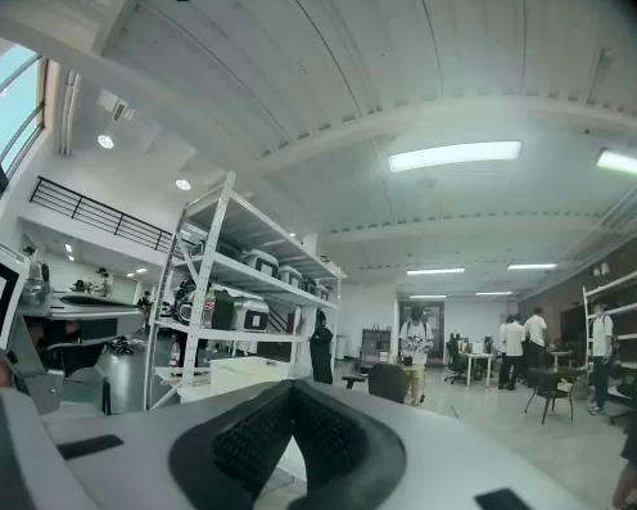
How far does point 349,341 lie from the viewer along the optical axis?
5293mm

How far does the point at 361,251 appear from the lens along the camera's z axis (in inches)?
165.78

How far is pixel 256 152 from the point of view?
200.9cm

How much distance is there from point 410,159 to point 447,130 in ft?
1.84

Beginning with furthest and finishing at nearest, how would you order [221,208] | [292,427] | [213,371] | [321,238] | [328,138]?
1. [321,238]
2. [328,138]
3. [221,208]
4. [213,371]
5. [292,427]

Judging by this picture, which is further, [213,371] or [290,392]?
[213,371]

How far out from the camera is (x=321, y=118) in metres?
1.65

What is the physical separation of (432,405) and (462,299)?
382.9 cm

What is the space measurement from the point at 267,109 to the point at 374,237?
2398 millimetres

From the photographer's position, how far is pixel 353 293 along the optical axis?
577.3 cm

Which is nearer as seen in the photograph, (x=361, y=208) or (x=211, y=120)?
(x=211, y=120)

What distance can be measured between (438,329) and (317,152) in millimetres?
5792

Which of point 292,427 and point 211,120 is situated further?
point 211,120

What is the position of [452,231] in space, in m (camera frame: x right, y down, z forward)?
(2.100, -0.412, 2.813)

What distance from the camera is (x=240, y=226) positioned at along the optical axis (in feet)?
4.89

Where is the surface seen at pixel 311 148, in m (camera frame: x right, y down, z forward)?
(-0.051, -1.002, 1.755)

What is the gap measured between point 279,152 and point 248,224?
3.291 feet

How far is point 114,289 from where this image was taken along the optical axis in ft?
13.45

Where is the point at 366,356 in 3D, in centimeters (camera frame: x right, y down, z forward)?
(142.5, 282.7, 500.1)

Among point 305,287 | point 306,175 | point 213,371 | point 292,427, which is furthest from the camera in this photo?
point 306,175

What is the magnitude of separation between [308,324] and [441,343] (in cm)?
468.7

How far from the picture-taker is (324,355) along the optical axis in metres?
1.71

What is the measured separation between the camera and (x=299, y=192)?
2654 millimetres
